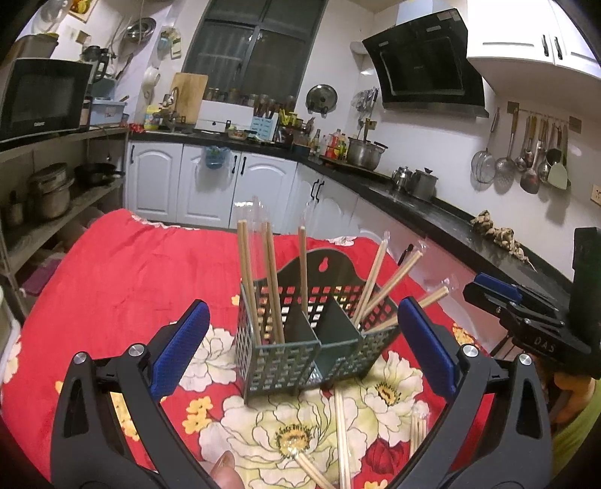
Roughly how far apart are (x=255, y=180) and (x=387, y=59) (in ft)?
4.22

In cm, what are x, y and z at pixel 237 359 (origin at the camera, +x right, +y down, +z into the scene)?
(-7.6, 14.4, 24.5)

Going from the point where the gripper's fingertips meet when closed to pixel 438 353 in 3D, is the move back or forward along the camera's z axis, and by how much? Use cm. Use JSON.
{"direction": "back", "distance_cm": 6.5}

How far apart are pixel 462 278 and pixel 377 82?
76.81 inches

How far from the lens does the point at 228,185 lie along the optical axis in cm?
153.8

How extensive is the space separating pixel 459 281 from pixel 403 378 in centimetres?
32.3

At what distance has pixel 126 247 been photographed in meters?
0.37

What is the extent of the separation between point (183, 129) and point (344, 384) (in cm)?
206.4

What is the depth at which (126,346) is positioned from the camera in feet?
0.67

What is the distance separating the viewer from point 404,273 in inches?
10.03

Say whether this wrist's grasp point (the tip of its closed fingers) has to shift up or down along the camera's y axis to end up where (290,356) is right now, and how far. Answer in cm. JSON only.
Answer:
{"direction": "down", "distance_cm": 7.0}

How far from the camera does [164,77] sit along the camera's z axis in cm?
139.1

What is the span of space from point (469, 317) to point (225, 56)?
254.2 centimetres

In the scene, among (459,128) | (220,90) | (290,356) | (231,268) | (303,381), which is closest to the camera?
(290,356)

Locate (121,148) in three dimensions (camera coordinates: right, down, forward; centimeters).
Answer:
(-120.2, -60.9, 112.3)

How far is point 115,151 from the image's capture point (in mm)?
1112

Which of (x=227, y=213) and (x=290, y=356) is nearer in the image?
(x=290, y=356)

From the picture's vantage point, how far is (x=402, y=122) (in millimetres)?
1384

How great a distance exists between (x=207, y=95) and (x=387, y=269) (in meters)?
2.04

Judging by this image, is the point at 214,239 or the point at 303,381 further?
the point at 214,239

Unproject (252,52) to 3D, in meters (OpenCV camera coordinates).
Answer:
(-0.459, -1.792, 1.647)

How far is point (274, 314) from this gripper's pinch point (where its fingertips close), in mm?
108

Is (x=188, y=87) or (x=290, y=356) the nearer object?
(x=290, y=356)

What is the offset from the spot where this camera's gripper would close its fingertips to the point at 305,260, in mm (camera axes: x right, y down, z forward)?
(5, -15, 91)

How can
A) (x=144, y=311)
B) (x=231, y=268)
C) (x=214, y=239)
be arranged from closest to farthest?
1. (x=144, y=311)
2. (x=231, y=268)
3. (x=214, y=239)

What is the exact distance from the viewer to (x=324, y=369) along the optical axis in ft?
0.79

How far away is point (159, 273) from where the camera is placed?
346mm
